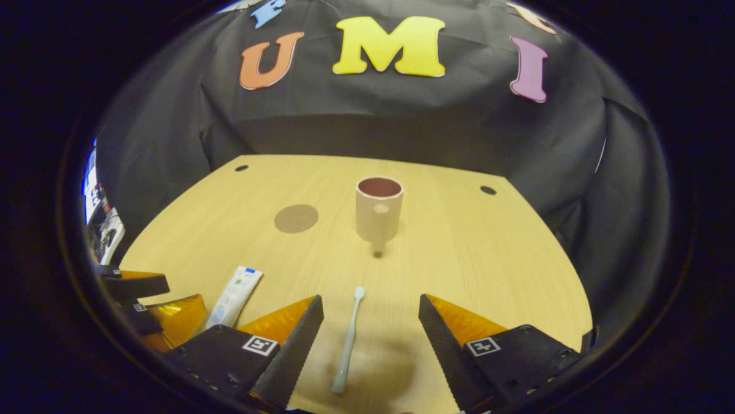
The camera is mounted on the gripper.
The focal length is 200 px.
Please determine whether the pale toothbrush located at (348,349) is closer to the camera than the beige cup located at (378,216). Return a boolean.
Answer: true
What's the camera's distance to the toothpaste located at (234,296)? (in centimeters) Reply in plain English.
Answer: Looking through the camera, the toothpaste located at (234,296) is about 21 centimeters away.
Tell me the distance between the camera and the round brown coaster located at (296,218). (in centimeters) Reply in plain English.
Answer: The round brown coaster located at (296,218) sits 39 centimeters from the camera.
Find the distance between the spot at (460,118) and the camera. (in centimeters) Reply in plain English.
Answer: From the lens, the spot at (460,118) is about 52 centimeters away.
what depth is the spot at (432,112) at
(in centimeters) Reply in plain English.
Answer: Seen from the camera, the spot at (432,112) lies at a depth of 53 centimeters.
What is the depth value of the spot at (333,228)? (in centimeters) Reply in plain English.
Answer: The distance between the lens and the spot at (333,228) is 37 centimeters.
